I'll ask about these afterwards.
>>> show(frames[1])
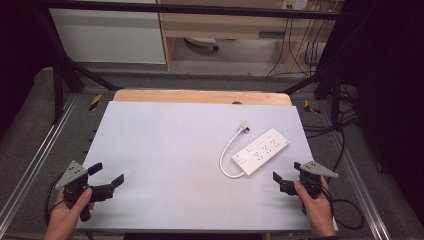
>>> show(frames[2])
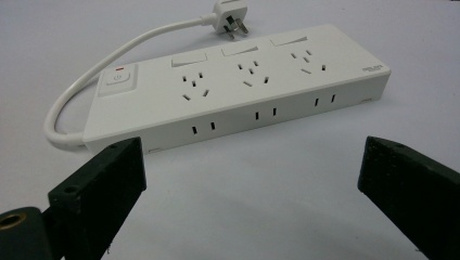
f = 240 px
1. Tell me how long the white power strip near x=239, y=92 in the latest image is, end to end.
21.2cm
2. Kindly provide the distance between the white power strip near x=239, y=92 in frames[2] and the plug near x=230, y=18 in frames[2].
13.4cm
